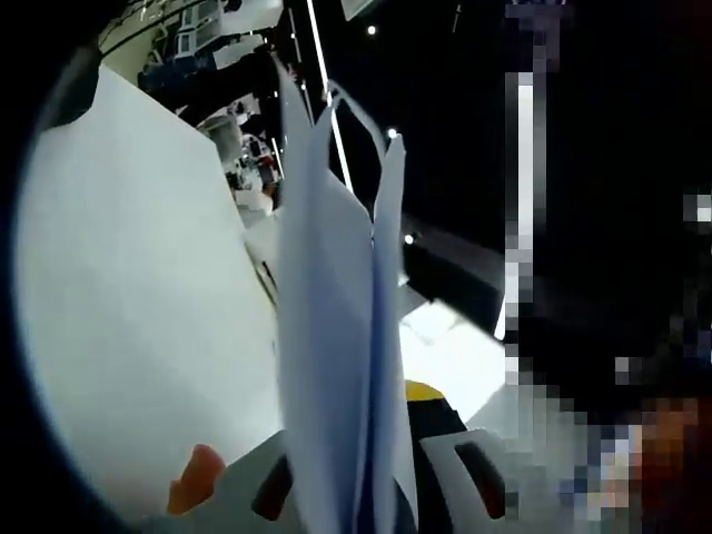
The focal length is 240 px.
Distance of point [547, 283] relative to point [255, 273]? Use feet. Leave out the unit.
8.1

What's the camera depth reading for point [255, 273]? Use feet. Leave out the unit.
2.3

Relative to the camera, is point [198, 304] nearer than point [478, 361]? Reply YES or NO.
YES

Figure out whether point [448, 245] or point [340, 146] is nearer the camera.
point [448, 245]

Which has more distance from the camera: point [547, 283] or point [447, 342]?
point [447, 342]

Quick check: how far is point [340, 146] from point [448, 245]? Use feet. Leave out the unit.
8.7

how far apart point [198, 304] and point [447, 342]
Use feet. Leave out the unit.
10.4

